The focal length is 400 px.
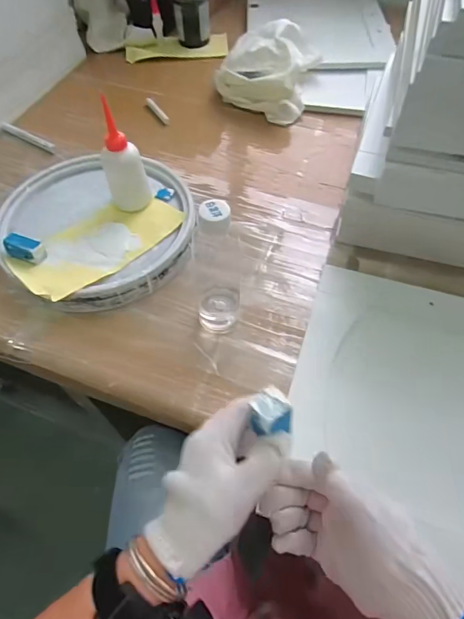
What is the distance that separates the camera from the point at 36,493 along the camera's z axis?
4.316 ft

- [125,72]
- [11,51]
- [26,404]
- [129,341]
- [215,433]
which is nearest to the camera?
[215,433]

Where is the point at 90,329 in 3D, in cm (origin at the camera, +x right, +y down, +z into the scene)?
(-19.1, 2.7, 53.5)

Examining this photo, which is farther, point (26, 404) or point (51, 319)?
point (26, 404)

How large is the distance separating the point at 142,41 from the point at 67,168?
50.2cm

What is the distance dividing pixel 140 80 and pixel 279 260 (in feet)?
1.928

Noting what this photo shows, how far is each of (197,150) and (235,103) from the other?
14.6 cm

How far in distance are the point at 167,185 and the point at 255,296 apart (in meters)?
0.243

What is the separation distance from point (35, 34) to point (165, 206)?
19.23 inches

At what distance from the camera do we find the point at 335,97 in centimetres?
85.7

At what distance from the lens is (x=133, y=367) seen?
1.667 feet

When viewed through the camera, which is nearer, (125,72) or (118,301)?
(118,301)

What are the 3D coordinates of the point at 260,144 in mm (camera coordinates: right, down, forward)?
(54, -319, 767)

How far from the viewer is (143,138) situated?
2.458ft

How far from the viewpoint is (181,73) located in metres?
0.896

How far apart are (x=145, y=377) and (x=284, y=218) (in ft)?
1.096

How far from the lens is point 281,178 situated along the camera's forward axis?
70.1cm

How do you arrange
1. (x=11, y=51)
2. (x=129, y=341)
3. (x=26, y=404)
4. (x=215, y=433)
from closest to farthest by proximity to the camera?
1. (x=215, y=433)
2. (x=129, y=341)
3. (x=11, y=51)
4. (x=26, y=404)

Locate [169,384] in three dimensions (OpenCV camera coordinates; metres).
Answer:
(-0.079, 0.093, 0.496)

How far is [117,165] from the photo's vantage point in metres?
0.560

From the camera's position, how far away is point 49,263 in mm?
561

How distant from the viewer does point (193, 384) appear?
1.616 feet

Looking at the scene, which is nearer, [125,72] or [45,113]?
[45,113]
